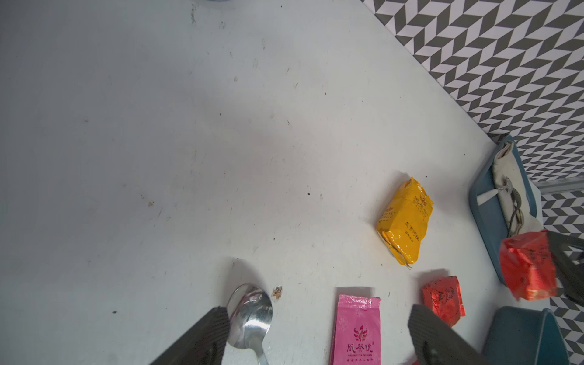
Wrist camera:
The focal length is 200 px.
Is more or less of the red bag at [443, 299] found on the photo's right half than on its left half?
more
If you numbered the pink sachet at [357, 327] and the spoon at [250, 312] from left to right, which would get number 1: the spoon at [250, 312] or the pink sachet at [357, 327]?
the spoon
If the spoon at [250, 312] were shoved sideways into the pink sachet at [357, 327], which side of the spoon at [250, 312] would take the hit, right or left, as the camera sees it?
right
